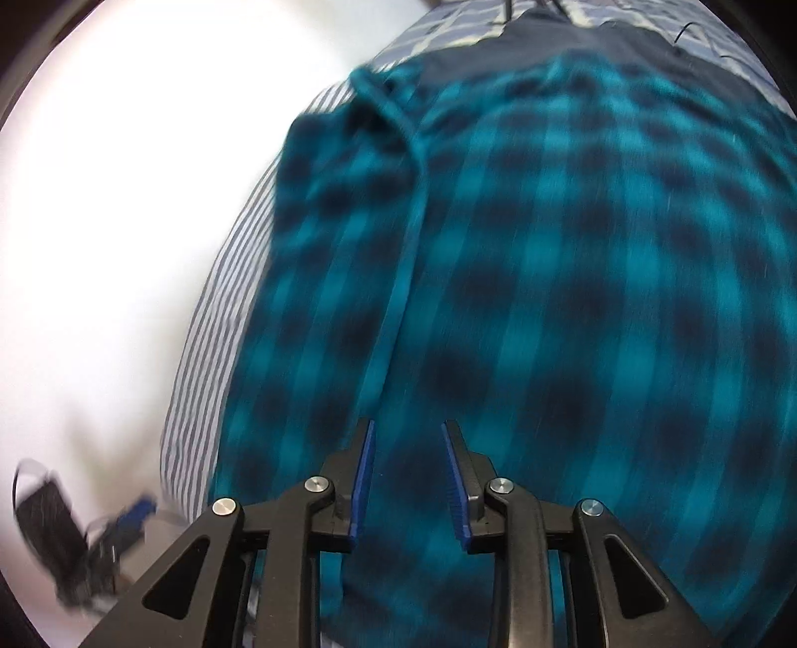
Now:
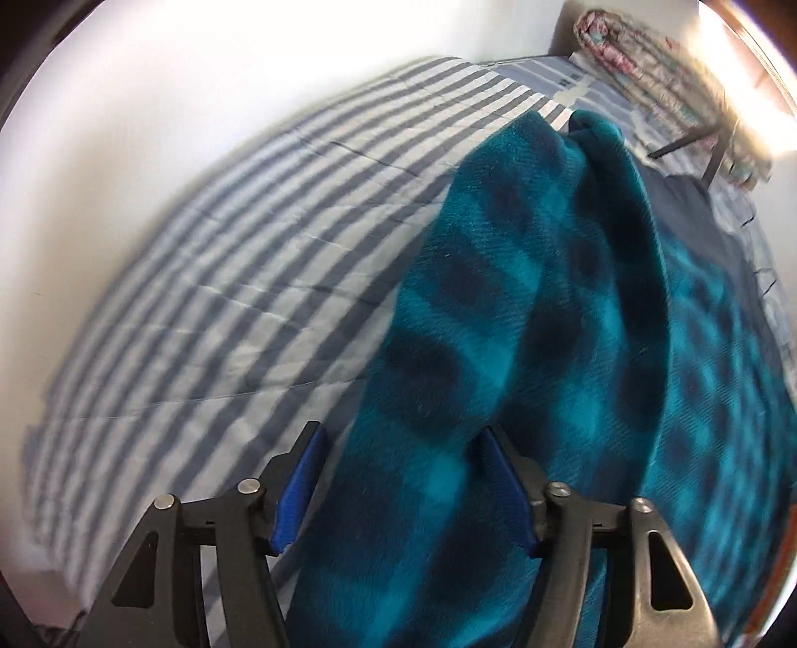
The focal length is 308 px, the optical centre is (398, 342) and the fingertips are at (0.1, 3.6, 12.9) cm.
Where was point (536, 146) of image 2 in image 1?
[309, 139]
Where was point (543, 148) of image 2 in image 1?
[316, 136]
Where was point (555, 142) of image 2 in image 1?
[324, 125]
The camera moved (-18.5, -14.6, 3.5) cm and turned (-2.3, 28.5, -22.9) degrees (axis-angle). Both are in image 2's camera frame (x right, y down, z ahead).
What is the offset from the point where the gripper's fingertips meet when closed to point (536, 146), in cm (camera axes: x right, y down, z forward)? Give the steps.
Match in image 1: (309, 139)
Lens distortion: too large to triangulate
Depth by eye ≈ 14.1 cm
Right of the camera ≈ 8.1 cm
Down from the camera ≈ -11.6 cm
From the fingertips = (right, down, depth) - fingertips = (8.1, -11.6, 14.1) - (0.1, 3.6, 12.9) = (8.0, -15.2, 1.2) cm
Between the fingers? no
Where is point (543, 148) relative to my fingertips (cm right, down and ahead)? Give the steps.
Match in image 1: (316, 136)
Lens distortion: too large to triangulate
Depth by eye ≈ 14.4 cm
Right of the camera ≈ 8.8 cm
Down from the camera ≈ -11.8 cm
From the fingertips = (right, down, depth) - fingertips = (8.8, -11.8, 14.4) - (0.1, 3.6, 12.9) = (8.7, -15.4, 1.5) cm
Between the fingers? no
